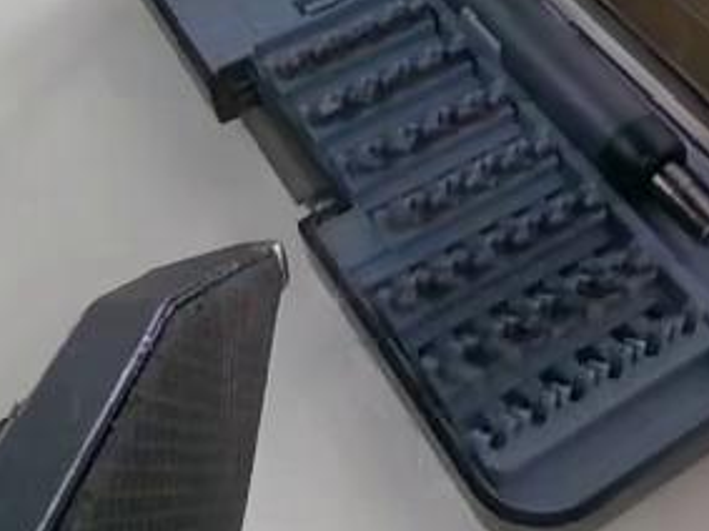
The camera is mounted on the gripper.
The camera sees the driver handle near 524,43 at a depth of 0.213 metres.
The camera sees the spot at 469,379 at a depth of 0.182 metres.
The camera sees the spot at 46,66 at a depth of 0.276 metres.
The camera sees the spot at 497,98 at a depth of 0.211 metres.
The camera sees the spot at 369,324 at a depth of 0.193 metres.
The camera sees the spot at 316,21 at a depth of 0.230 metres.
